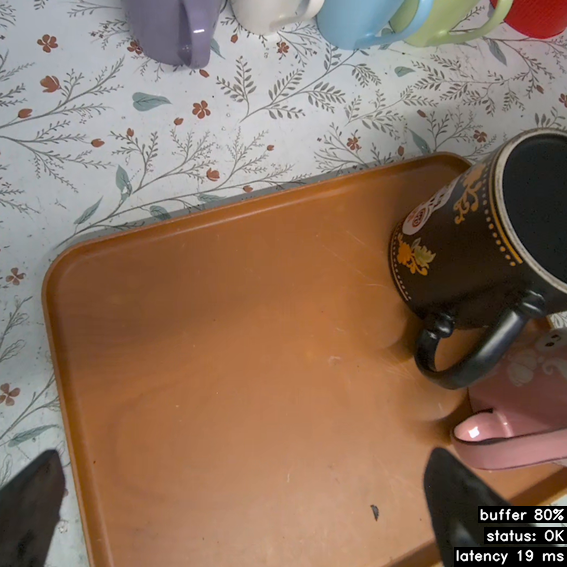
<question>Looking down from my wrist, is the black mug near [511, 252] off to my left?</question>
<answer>No.</answer>
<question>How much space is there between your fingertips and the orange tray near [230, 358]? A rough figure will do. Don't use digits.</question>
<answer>Seventeen centimetres.</answer>
